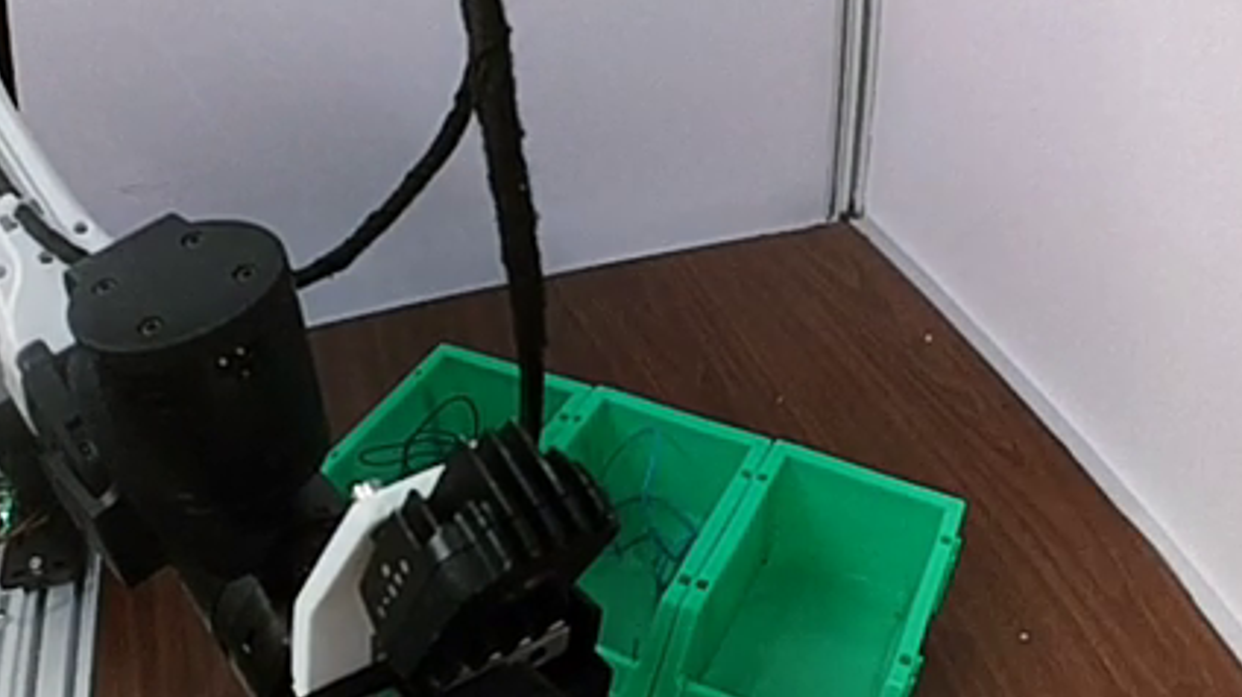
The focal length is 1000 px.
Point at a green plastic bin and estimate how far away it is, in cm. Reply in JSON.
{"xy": [809, 604], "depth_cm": 58.9}
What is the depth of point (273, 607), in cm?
25.0
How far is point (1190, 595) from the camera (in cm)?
56.2
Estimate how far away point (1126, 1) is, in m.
0.53
